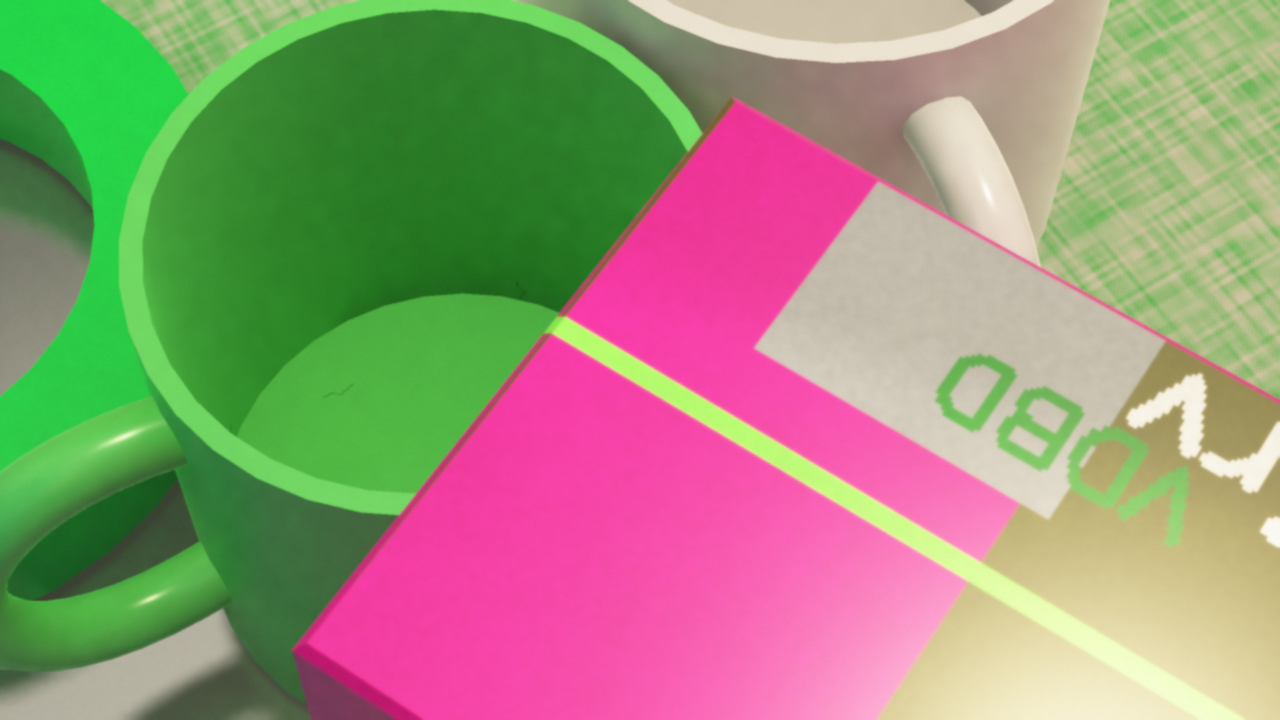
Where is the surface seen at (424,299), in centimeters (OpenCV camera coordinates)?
(-3.4, -1.0, 40.7)

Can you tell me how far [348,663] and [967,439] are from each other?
47mm

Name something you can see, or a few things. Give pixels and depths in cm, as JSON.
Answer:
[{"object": "mug", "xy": [335, 301], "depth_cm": 39.8}]

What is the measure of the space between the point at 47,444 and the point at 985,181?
12.5cm

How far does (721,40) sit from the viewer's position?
33.1 cm

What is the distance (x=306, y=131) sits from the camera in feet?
1.17

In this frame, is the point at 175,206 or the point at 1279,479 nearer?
the point at 1279,479

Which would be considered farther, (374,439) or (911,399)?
(374,439)

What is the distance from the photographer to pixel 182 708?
38.0cm

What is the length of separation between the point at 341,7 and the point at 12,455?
0.279 ft

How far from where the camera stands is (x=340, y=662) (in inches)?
6.81

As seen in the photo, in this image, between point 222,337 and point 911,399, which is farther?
point 222,337

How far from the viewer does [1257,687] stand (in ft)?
0.57

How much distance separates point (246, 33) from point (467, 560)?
275 millimetres

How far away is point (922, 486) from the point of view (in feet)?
0.59

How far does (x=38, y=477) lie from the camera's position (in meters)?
0.32

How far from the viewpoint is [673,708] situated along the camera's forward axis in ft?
0.56

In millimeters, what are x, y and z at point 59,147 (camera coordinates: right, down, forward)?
(-94, -34, 413)
